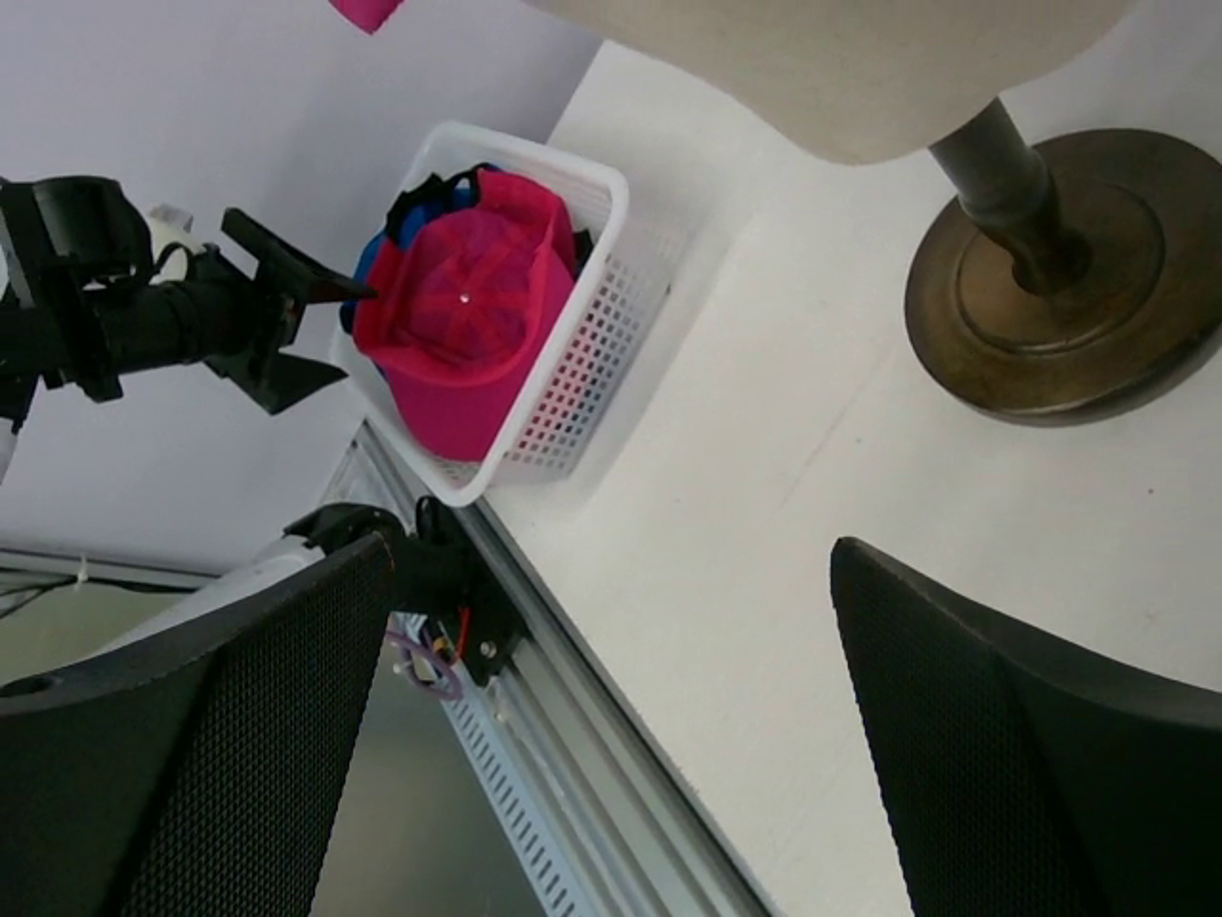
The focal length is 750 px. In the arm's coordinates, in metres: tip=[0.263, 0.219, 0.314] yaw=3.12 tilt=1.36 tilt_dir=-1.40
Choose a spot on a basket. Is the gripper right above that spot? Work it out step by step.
Basket: at (621, 287)
Where the gripper would land: (1033, 679)
Error right in the picture ≈ -0.194 m
Error up in the picture ≈ 0.278 m
Picture right, in the arm's axes = (cos(yaw), sin(yaw)) = (cos(3.12), sin(3.12)) = (-1.000, 0.022)
Picture up, in the arm's axes = (-sin(yaw), cos(yaw)) = (-0.022, -1.000)
Move = error right × picture right + error up × picture up = -0.194 × (-1.000, 0.022) + 0.278 × (-0.022, -1.000) = (0.188, -0.282) m
Goal = tip + move = (0.263, 0.219) + (0.188, -0.282) = (0.451, -0.063) m
Distance to move = √(0.188² + (-0.282)²) = 0.339 m
Lined up (within 0.02 m)? 0.339 ≥ 0.02, so no
